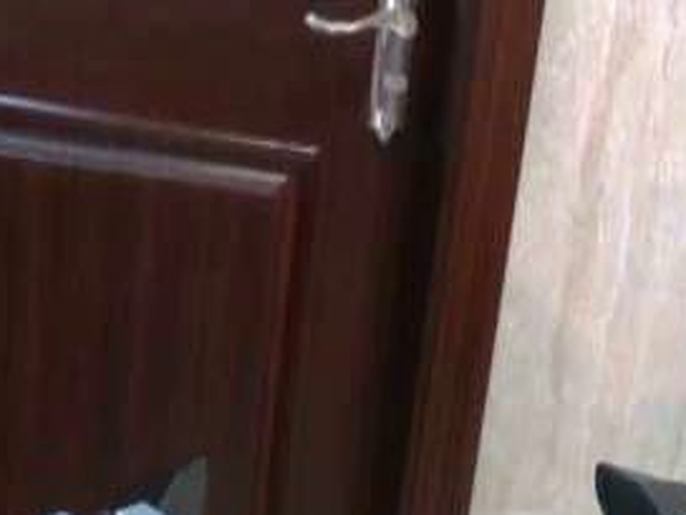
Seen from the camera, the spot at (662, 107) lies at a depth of 86 centimetres.
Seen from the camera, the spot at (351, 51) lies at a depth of 90 centimetres.
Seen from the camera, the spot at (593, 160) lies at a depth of 87 centimetres.
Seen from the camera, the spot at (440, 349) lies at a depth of 87 centimetres.
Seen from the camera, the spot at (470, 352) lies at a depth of 87 centimetres.
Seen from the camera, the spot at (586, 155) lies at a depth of 87 centimetres.
